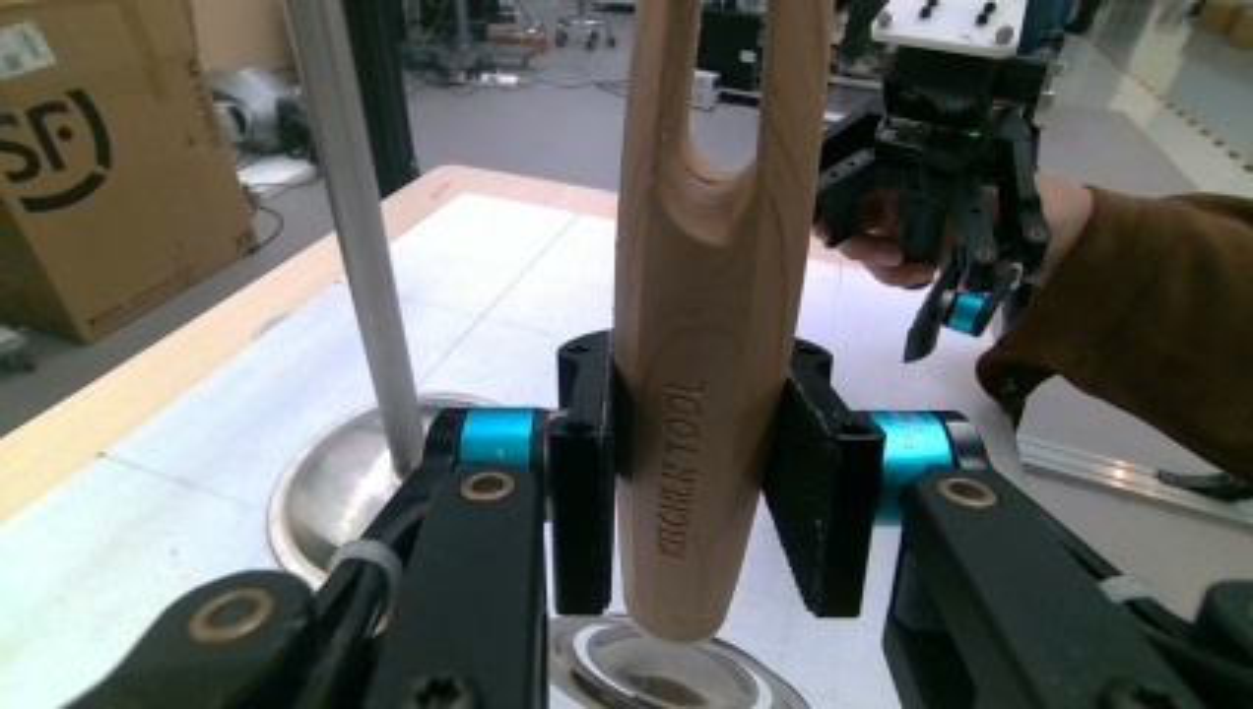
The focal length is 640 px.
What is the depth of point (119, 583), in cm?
29.8
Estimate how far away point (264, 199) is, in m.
2.02
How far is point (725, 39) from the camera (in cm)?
281.1
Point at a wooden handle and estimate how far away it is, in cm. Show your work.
Position in the image: (710, 223)
Opposite edges: (615, 308), (794, 325)
Span in pixels = √((794 − 615)² + (325 − 308)²) = 180 px
Physical span ≈ 2.4 cm
Depth = focal length × physical span / span in pixels = 640 × 2.4 / 180 = 8.5 cm
